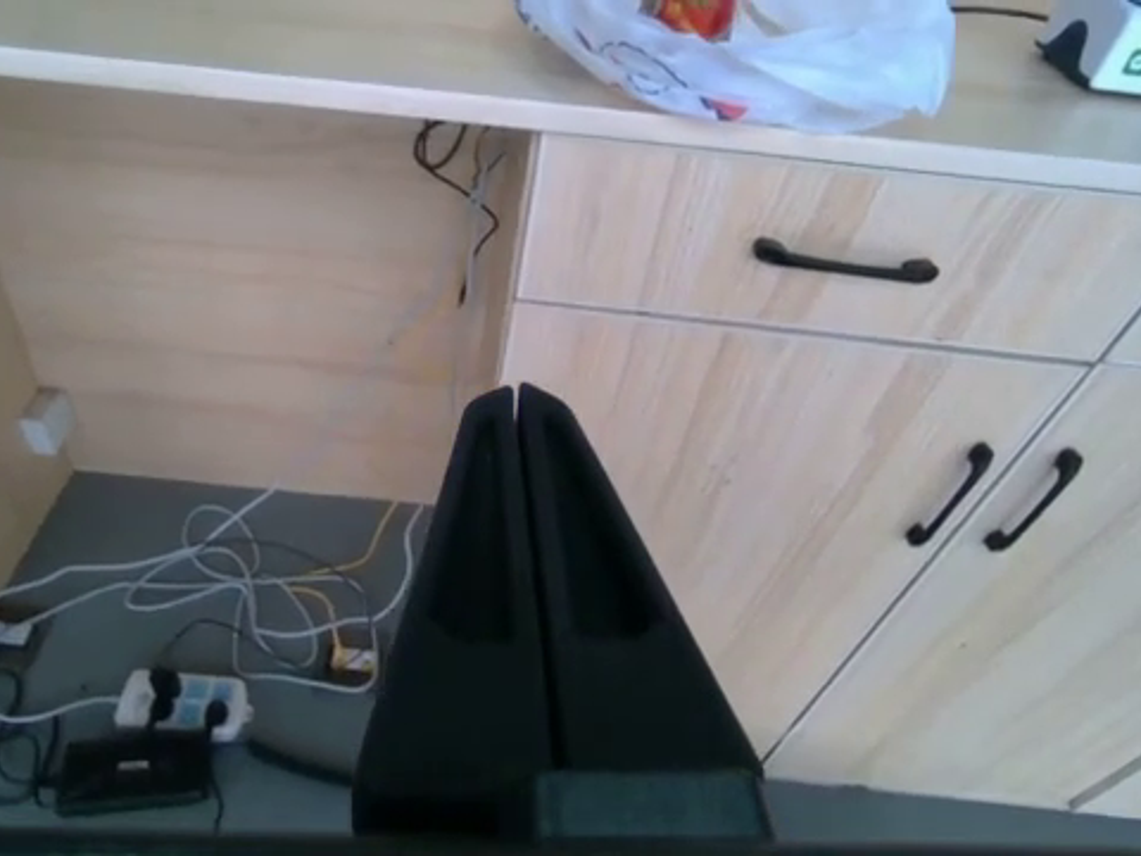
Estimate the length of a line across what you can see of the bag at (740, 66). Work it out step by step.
Actual size ~ 19.5 cm
Opposite edges: (585, 66), (952, 66)
Size in pixels = 952 - 585 = 367 px
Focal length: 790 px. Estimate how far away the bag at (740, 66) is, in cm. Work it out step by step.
Distance from the camera = focal length * actual size / size in pixels = 790 * 19.5 / 367 = 42.0 cm
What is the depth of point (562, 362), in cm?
61.2
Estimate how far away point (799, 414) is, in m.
0.636
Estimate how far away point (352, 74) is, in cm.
48.4
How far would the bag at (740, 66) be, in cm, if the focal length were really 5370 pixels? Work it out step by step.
Distance from the camera = focal length * actual size / size in pixels = 5370 * 19.5 / 367 = 285.3 cm
